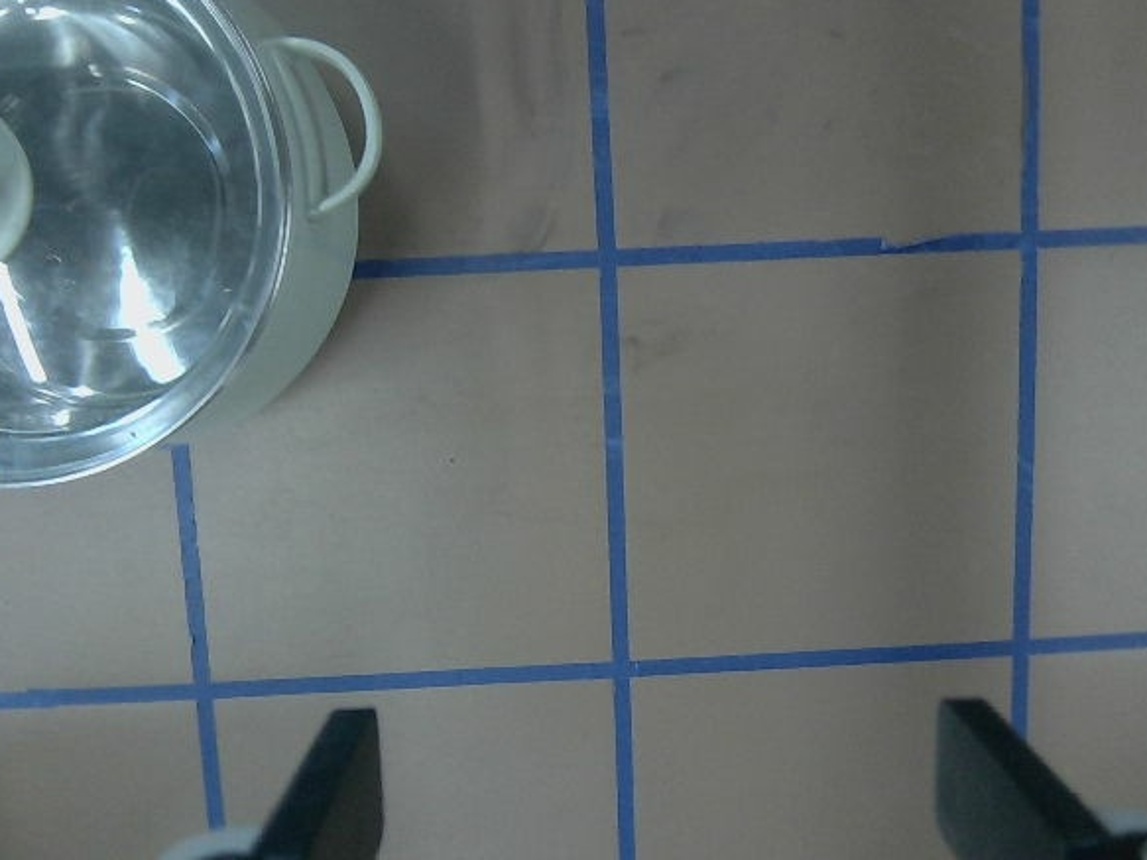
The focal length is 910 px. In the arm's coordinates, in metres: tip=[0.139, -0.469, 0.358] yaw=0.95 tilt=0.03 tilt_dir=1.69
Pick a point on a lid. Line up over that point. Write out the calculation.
Lid: at (120, 172)
Where the gripper would land: (594, 442)
Error right in the image: about -0.234 m
Error up in the image: about 0.148 m
Image right, in the arm's axes = (cos(yaw), sin(yaw)) = (cos(0.95), sin(0.95)) = (0.582, 0.813)
Image up, in the arm's axes = (-sin(yaw), cos(yaw)) = (-0.813, 0.582)
Move = error right * image right + error up * image up = -0.234 * (0.582, 0.813) + 0.148 * (-0.813, 0.582) = (-0.257, -0.104) m
Goal = tip + move = (0.139, -0.469) + (-0.257, -0.104) = (-0.118, -0.573) m
Length of the move = sqrt((-0.257)^2 + (-0.104)^2) = 0.277 m
Lined up to begin with (within 0.02 m)? 0.277 >= 0.02, so no
